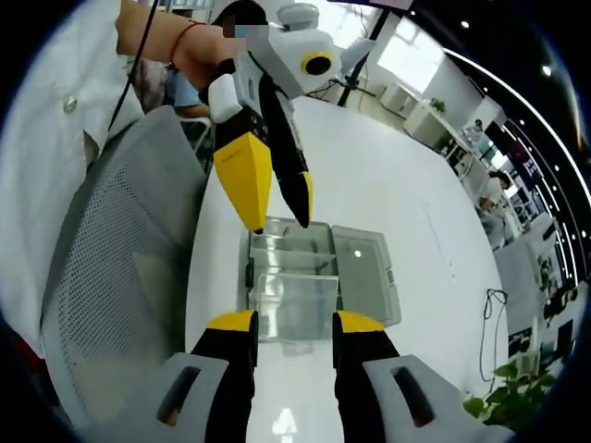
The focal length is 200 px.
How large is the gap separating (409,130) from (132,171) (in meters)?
4.140

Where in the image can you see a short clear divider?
(296, 309)

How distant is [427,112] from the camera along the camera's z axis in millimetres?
2560

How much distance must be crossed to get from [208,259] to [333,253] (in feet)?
0.580

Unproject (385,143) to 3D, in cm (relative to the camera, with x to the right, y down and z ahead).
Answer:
(34.1, -29.7, 64.8)

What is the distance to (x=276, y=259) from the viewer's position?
28.0 centimetres

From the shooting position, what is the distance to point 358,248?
0.310 metres

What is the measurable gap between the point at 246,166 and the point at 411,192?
0.573 metres

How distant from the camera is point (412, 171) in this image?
60.5cm

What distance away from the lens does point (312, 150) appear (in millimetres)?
460

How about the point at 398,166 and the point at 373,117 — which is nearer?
the point at 398,166

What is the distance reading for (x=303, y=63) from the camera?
0.119 metres

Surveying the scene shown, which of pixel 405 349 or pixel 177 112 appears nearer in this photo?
pixel 405 349

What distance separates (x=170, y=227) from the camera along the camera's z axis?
0.241 meters

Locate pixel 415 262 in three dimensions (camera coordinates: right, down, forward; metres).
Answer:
(0.268, 0.089, 0.370)

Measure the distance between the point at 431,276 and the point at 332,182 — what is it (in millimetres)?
321

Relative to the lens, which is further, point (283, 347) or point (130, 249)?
point (283, 347)

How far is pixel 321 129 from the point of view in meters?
0.537
